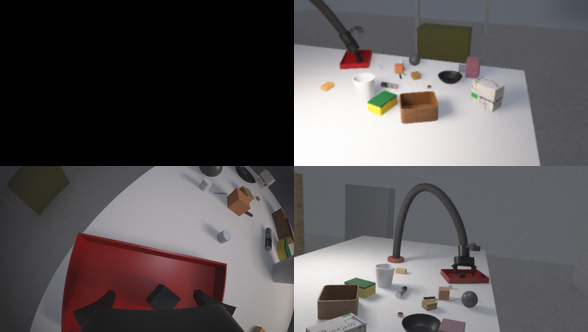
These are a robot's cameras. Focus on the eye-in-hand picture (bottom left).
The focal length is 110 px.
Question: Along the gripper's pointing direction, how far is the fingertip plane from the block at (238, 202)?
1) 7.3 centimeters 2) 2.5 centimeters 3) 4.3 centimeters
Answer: 1

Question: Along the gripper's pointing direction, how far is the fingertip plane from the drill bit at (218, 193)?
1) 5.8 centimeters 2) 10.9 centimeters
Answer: 2

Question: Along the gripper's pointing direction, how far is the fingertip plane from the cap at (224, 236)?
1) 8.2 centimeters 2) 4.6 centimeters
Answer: 2

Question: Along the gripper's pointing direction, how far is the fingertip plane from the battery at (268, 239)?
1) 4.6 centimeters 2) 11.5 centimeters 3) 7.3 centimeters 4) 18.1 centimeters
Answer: 3

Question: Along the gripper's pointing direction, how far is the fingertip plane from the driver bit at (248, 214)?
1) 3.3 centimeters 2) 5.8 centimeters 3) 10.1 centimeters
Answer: 3

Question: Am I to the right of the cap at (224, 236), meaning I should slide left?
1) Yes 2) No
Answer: 2

